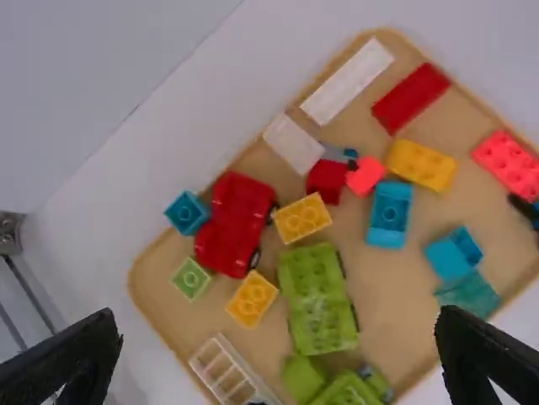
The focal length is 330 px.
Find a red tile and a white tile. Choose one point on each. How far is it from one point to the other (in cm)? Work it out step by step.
Red tile: pixel (412, 98), depth ~ 29.7 cm
White tile: pixel (347, 82), depth ~ 32.3 cm
Gap in the image plane ~ 5.9 cm
Depth gap = 32.3 - 29.7 = 2.6 cm
Total distance = sqrt(gap in the image plane**2 + depth gap**2) = sqrt(5.9**2 + 2.6**2) = 6.4 cm
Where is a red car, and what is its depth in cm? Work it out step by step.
Pixel: (235, 223)
Opposite edges: (214, 271), (251, 178)
Span in the image = sqrt((251 - 214)**2 + (271 - 178)**2) = 100 px
Physical span ~ 9.7 cm
Depth = focal length * physical span / span in the image = 330 * 9.7 / 100 = 32.0 cm
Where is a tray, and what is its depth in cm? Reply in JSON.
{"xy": [388, 292], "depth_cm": 30.7}
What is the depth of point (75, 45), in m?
0.284
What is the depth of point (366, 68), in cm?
32.0
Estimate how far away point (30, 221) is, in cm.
39.5
